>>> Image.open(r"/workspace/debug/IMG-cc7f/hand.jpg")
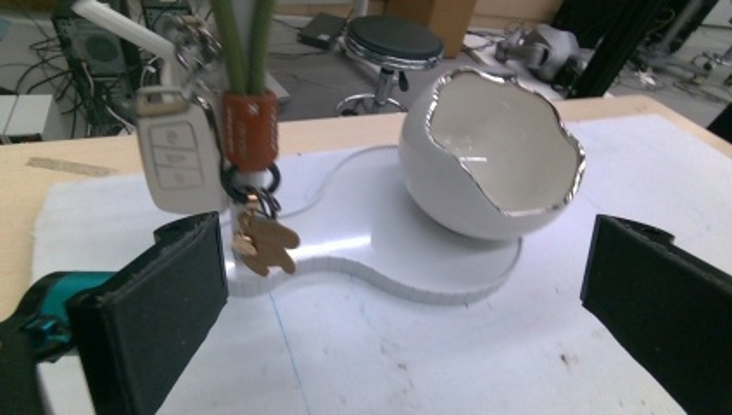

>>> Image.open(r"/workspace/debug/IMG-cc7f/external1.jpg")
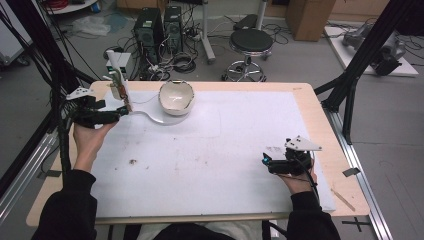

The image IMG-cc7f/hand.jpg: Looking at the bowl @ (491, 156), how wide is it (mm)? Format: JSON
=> {"value_mm": 124}
